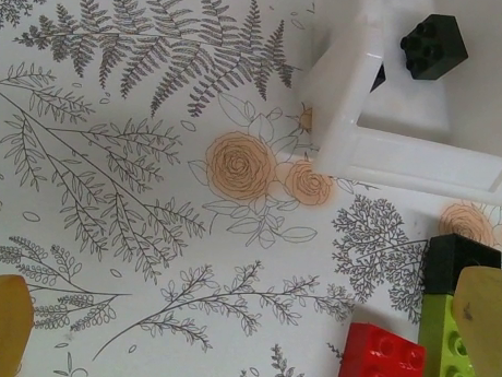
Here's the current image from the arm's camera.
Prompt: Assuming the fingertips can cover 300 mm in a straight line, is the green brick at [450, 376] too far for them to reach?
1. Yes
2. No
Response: 2.

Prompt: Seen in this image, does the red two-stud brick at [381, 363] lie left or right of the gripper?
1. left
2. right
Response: 2.

